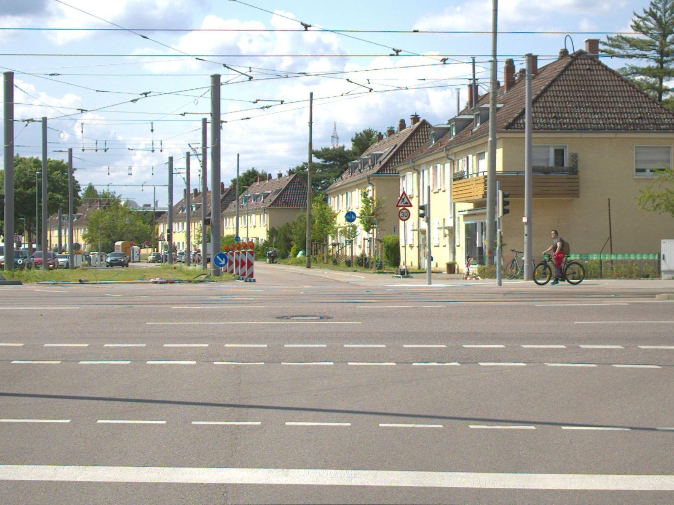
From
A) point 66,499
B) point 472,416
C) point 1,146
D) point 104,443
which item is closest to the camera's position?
point 66,499

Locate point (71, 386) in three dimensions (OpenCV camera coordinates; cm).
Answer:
(-243, 122, 1322)

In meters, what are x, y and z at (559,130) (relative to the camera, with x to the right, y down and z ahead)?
(9.65, -5.25, 62.54)

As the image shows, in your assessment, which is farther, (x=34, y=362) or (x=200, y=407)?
(x=34, y=362)

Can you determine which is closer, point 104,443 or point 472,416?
point 104,443

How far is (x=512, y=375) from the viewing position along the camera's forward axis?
47.7 feet

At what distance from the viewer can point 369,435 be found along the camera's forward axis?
10.6 metres

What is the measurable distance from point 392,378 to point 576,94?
51933 mm

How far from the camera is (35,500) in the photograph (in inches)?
313

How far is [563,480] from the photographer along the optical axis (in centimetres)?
895

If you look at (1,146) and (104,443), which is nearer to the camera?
(104,443)

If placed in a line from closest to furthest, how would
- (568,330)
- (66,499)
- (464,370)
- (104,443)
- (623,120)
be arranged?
(66,499) < (104,443) < (464,370) < (568,330) < (623,120)

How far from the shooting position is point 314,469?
30.0 ft

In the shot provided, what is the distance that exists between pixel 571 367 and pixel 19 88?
158ft

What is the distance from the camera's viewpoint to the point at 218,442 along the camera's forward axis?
1016cm

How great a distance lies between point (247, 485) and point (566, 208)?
5565cm

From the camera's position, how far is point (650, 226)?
63.6 meters

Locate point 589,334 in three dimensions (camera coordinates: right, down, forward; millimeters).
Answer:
(3259, 1057, 18620)

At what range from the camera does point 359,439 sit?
407 inches

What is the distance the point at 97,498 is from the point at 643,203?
2263 inches

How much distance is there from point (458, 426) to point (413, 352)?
18.2ft

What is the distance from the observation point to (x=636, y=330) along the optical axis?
19.1 m

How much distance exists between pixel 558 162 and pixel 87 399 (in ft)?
172
